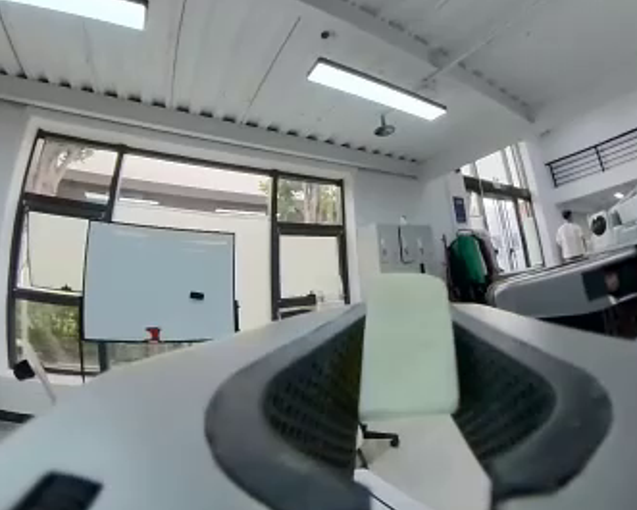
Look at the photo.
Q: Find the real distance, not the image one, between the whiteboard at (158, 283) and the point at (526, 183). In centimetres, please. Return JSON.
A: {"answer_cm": 826}
